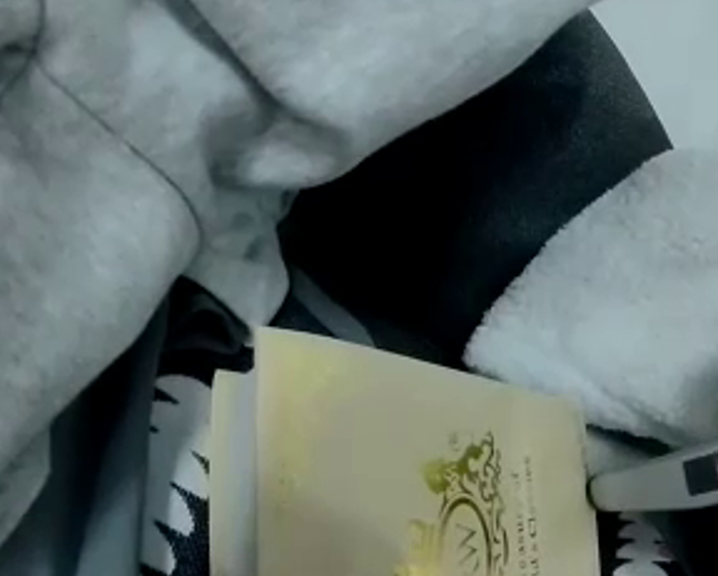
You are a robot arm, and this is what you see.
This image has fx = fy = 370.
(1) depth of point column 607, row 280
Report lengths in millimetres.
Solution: 229 mm.
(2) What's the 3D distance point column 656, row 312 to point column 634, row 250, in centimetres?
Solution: 4.3 cm.
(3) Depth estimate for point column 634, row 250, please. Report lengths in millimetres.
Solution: 217 mm.
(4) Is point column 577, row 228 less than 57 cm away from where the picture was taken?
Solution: Yep.
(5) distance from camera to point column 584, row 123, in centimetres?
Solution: 24.2 cm.
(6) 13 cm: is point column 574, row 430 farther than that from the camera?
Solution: Yep.
